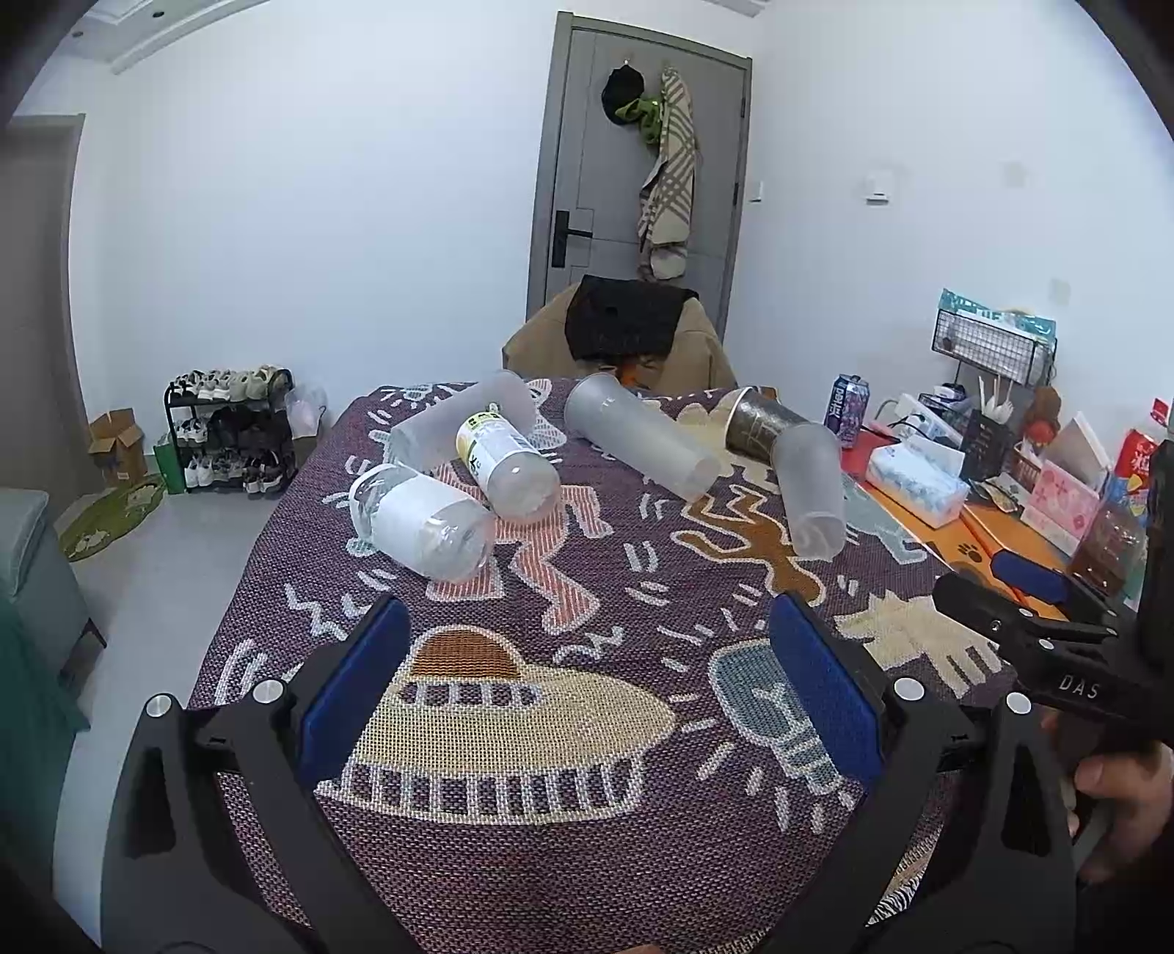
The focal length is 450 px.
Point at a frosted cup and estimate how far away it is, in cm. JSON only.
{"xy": [605, 412], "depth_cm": 51.7}
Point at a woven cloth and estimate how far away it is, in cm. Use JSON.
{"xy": [588, 763], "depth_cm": 20.4}
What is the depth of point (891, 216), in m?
0.916
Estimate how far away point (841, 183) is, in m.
1.079
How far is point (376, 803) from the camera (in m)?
0.162
